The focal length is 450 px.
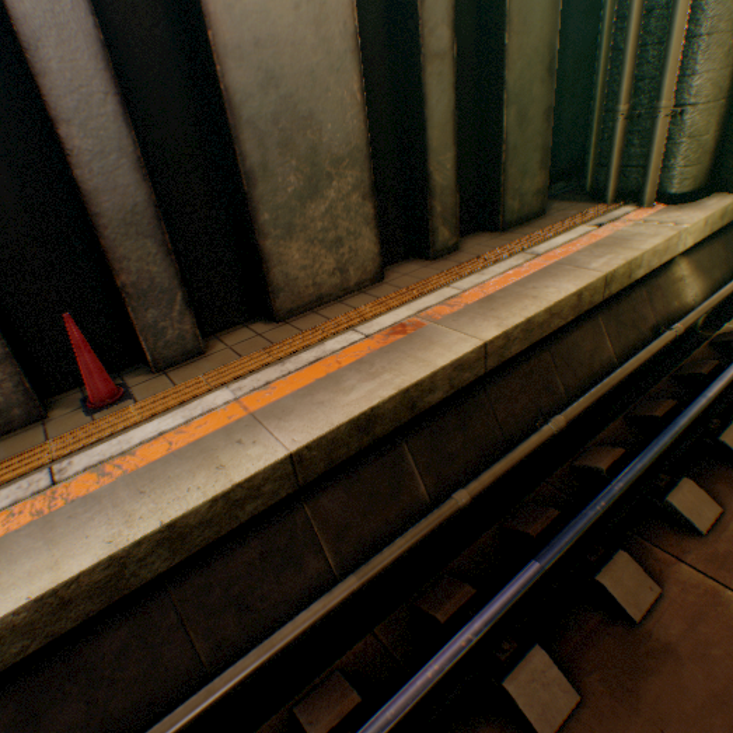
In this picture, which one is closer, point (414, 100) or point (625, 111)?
point (414, 100)

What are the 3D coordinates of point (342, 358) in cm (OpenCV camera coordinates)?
(-23, -8, 405)

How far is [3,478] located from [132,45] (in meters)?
3.50

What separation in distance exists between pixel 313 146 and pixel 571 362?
351cm

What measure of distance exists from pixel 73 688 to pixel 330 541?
5.61 ft

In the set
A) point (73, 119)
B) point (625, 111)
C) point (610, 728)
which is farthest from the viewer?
point (625, 111)

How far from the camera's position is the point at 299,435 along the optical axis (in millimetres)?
3169

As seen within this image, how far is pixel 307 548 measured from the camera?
3.28 meters

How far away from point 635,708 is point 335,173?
481cm

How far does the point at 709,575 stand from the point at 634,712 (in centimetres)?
119

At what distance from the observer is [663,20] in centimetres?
608

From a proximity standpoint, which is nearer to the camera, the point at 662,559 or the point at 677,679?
the point at 677,679

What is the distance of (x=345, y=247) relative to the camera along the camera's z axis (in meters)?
5.06

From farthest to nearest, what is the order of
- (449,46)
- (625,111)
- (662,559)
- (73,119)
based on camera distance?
(625,111), (449,46), (662,559), (73,119)

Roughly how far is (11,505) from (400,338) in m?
3.21

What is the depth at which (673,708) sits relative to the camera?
2.69m

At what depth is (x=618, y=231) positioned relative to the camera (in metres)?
6.12

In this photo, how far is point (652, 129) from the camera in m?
6.39

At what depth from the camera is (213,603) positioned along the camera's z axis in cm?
293

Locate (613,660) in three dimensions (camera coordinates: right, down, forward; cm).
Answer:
(151, 181, 292)

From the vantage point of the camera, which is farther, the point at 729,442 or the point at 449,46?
the point at 449,46

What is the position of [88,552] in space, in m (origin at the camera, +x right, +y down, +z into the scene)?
(-1.56, 1.04, 2.47)

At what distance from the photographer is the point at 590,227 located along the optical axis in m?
6.39
